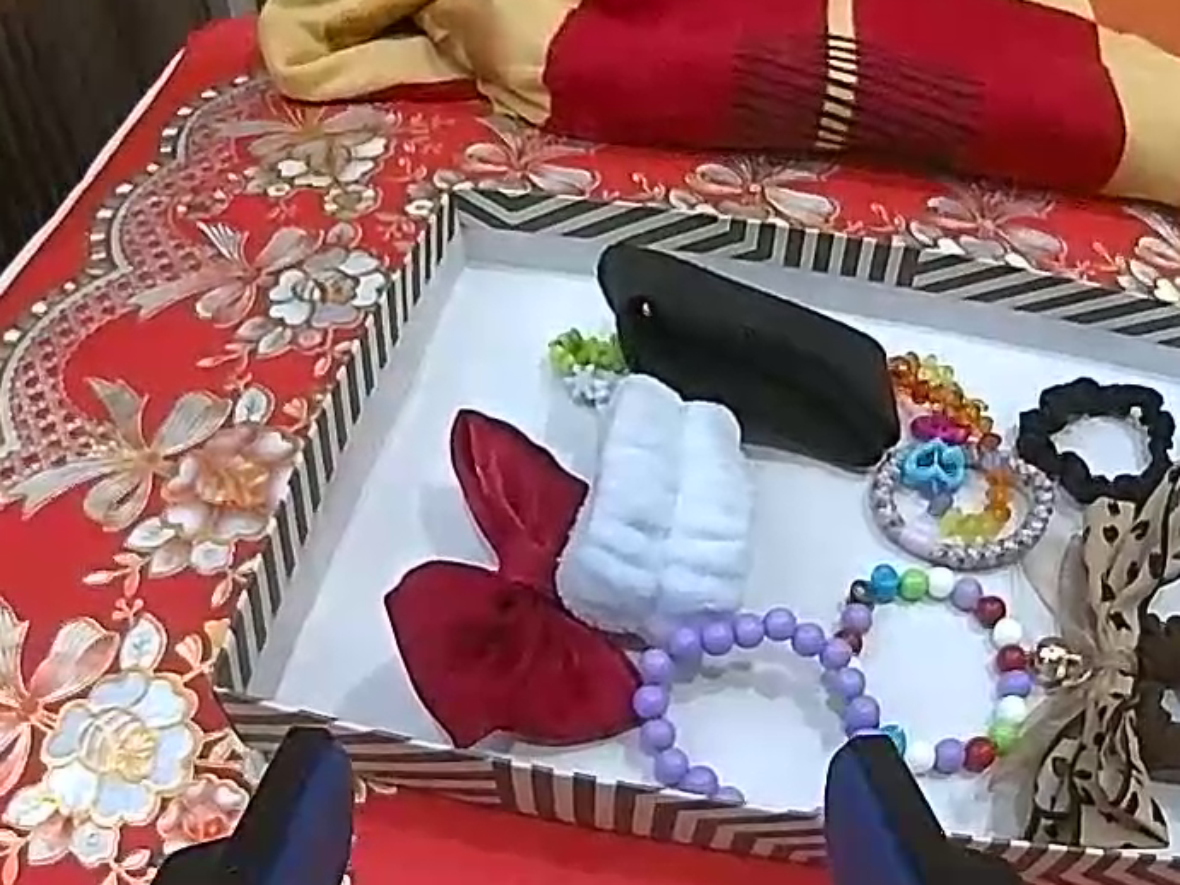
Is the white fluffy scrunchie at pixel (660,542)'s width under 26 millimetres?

No

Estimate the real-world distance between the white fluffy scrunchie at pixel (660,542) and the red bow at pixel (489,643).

Around 52 millimetres

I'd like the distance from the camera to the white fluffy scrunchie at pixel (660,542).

Around 280 millimetres

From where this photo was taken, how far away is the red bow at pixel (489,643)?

Around 271 millimetres

